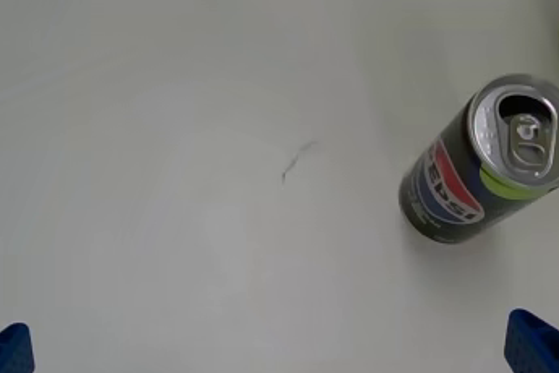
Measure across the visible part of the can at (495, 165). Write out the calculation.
Actual size ≈ 4.7 cm
Edge pixels: (452, 122), (531, 201)
Size in pixels = √((531 − 452)² + (201 − 122)²) = 112 px
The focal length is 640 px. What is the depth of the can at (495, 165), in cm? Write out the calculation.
Distance from the camera = focal length × actual size ÷ size in pixels = 640 × 4.7 ÷ 112 = 26.9 cm
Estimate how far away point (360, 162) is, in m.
0.357
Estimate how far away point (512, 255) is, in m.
0.350
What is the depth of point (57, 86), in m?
0.344
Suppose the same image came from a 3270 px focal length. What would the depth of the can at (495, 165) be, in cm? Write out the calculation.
Distance from the camera = focal length × actual size ÷ size in pixels = 3270 × 4.7 ÷ 112 = 137.2 cm
